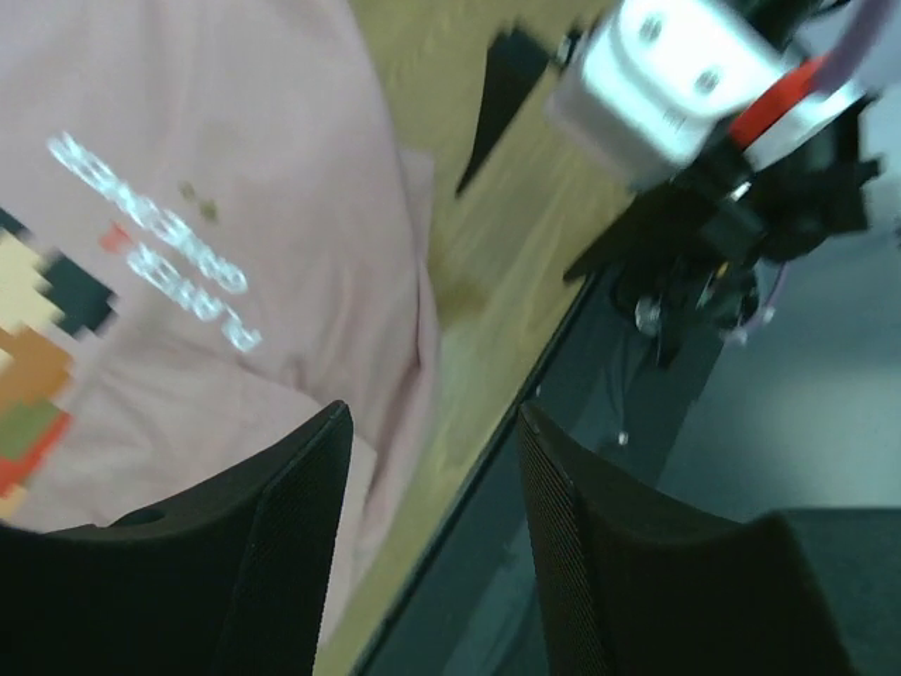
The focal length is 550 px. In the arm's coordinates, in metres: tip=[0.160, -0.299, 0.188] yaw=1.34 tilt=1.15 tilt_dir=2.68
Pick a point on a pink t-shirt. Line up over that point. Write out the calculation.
Pink t-shirt: at (214, 217)
Spot straight below the gripper: (304, 440)
Error right in the picture ≈ -0.055 m
Error up in the picture ≈ 0.117 m
Picture right, in the arm's axes = (cos(yaw), sin(yaw)) = (cos(1.34), sin(1.34)) = (0.229, 0.973)
Picture up, in the arm's axes = (-sin(yaw), cos(yaw)) = (-0.973, 0.229)
Move = error right × picture right + error up × picture up = -0.055 × (0.229, 0.973) + 0.117 × (-0.973, 0.229) = (-0.126, -0.027) m
Target = tip + move = (0.160, -0.299) + (-0.126, -0.027) = (0.034, -0.326) m
Length of the move = √((-0.126)² + (-0.027)²) = 0.129 m
Lined up before moving (within 0.02 m)? 0.129 ≥ 0.02, so no
